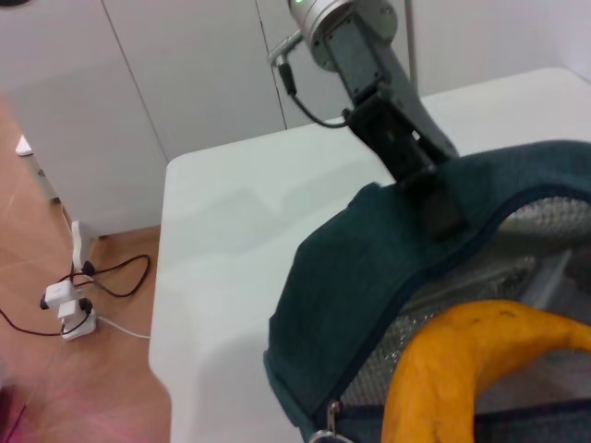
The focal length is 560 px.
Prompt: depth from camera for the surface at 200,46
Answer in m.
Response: 1.516m

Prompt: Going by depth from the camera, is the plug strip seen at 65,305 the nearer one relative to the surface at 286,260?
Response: No

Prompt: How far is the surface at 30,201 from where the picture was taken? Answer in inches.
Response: 89.0in

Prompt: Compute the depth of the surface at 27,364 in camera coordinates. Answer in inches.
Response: 61.1in

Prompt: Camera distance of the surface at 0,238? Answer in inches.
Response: 82.3in

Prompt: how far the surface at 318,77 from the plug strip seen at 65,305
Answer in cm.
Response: 95.3cm

